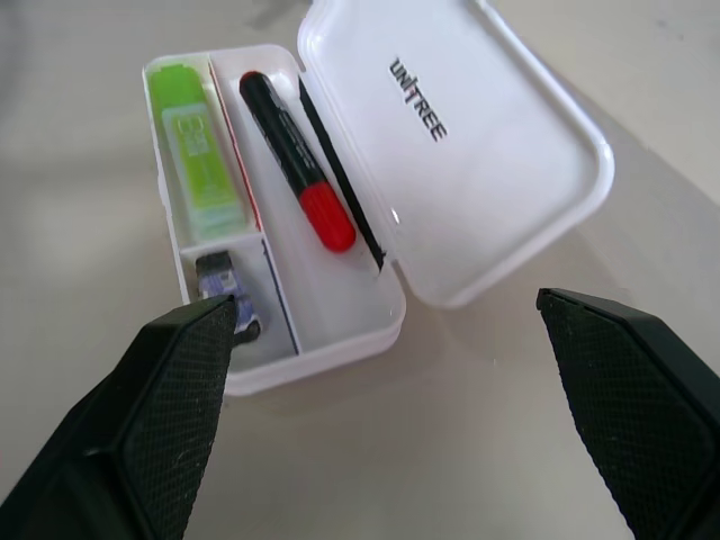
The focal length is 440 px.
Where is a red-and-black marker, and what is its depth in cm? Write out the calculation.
Location: (326, 214)
Opposite edges: (283, 169), (311, 153)
Span in pixels = √((311 − 283)² + (169 − 153)²) = 32 px
Actual span ≈ 1.7 cm
Depth = focal length × actual span / span in pixels = 440 × 1.7 / 32 = 23.4 cm
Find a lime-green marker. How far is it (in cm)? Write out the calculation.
Location: (214, 205)
Opposite edges: (172, 158), (218, 144)
Span in pixels = √((218 − 172)² + (158 − 144)²) = 48 px
Actual span ≈ 2.4 cm
Depth = focal length × actual span / span in pixels = 440 × 2.4 / 48 = 22.0 cm
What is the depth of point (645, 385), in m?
0.066
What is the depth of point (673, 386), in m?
0.061
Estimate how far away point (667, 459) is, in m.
0.061
